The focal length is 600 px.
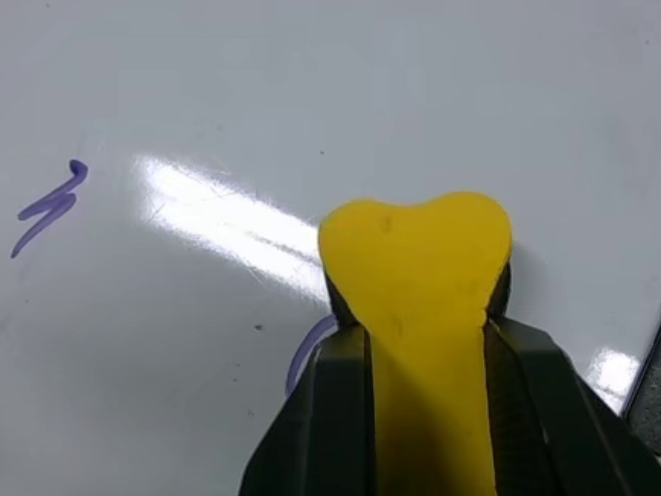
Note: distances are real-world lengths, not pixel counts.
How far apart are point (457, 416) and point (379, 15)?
0.097 meters

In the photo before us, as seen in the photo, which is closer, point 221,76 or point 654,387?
point 654,387

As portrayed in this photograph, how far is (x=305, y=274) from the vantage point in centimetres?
13.4

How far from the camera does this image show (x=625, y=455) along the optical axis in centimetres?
6.4

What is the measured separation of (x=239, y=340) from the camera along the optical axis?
0.437ft

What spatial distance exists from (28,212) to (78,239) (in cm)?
1.6

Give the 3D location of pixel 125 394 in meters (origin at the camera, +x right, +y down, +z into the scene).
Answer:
(-0.045, 0.033, 0.134)

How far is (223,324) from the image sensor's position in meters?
0.135

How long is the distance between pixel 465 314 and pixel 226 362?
0.058m

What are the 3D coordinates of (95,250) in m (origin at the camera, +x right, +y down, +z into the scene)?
(-0.056, 0.001, 0.146)

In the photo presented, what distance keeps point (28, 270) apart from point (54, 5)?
0.071 m

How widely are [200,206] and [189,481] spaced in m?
0.062

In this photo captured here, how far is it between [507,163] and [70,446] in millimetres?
114

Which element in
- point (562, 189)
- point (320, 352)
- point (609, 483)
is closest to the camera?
point (609, 483)

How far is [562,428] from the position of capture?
6.6 centimetres

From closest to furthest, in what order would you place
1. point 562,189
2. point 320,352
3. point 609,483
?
point 609,483
point 320,352
point 562,189

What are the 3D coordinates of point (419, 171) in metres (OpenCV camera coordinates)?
(0.020, -0.017, 0.134)

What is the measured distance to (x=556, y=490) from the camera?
0.061m

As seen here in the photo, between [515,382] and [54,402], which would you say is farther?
[54,402]

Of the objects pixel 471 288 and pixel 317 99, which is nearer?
pixel 471 288

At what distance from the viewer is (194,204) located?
0.143 metres

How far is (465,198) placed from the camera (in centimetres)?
10.8

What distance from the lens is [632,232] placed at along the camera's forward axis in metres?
0.119
